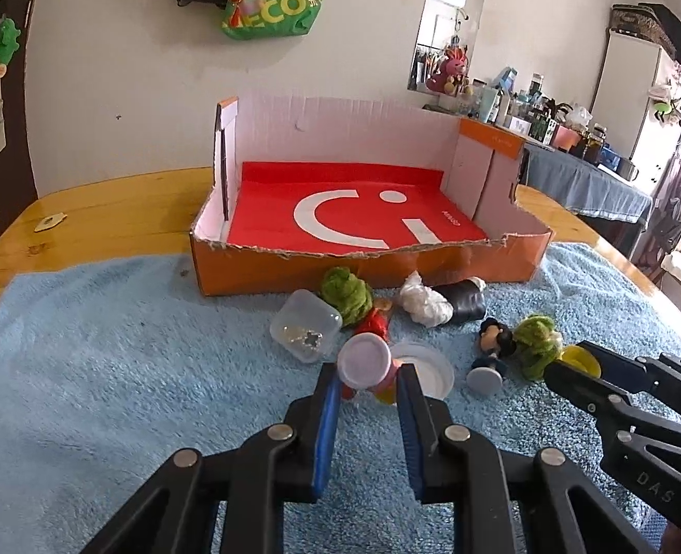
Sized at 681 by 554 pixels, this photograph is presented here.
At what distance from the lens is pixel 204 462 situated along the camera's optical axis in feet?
0.219

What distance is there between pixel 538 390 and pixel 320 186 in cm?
31.3

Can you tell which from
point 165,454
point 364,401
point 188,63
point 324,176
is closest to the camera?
point 165,454

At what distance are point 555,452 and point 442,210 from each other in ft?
1.077

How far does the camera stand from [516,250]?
0.217 meters

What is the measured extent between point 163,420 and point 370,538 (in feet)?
0.368

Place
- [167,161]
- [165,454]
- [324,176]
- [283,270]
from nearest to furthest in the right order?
[165,454]
[283,270]
[324,176]
[167,161]

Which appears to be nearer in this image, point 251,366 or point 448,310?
point 251,366

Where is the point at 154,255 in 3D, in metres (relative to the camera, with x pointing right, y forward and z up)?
(-0.157, 0.236, 0.019)

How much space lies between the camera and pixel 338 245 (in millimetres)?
265

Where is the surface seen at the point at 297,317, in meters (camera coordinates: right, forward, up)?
(-0.024, 0.175, -0.022)

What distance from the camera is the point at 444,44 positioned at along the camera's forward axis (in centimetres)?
109.0

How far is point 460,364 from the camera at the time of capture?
0.585 ft

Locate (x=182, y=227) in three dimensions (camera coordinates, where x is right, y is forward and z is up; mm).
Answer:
(-159, 289, 51)

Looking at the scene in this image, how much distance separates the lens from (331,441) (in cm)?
8.4

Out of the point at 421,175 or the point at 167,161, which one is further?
the point at 167,161

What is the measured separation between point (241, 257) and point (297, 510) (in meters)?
0.138

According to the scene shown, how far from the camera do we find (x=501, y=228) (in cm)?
29.7

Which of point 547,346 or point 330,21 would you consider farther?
point 330,21

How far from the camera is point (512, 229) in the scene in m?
0.280

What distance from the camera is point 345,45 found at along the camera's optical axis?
103.3 centimetres

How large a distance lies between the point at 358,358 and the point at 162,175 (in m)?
0.438

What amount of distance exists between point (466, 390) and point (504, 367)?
0.027 meters
